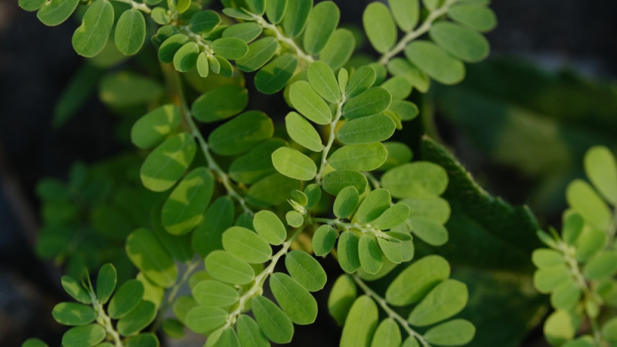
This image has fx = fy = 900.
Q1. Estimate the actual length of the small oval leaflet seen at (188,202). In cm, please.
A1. 1.1 cm, roughly.

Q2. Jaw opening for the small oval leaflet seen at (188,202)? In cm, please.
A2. About 0.5 cm, judging by the image.

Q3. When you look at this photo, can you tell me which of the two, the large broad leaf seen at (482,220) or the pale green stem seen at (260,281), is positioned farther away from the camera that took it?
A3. The more distant is the large broad leaf.

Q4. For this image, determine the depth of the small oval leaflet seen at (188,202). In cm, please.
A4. The depth is 13.0 cm.

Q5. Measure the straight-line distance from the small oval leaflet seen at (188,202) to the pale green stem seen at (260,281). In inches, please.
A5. The distance is about 0.7 in.

